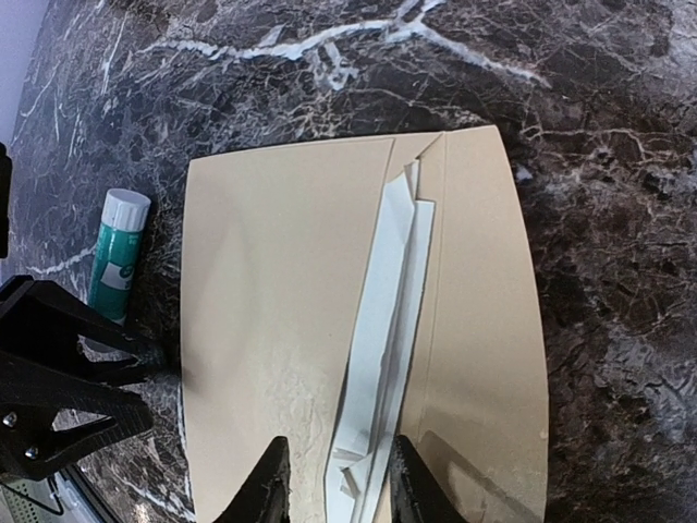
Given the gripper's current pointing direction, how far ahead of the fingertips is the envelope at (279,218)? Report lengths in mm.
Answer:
approximately 57 mm
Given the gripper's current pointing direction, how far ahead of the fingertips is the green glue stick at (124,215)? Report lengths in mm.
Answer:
approximately 87 mm
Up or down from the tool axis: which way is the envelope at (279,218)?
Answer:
up
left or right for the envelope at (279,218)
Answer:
left
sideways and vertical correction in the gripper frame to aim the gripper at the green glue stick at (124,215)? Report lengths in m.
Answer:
left by 0.101 m; up by 0.040 m
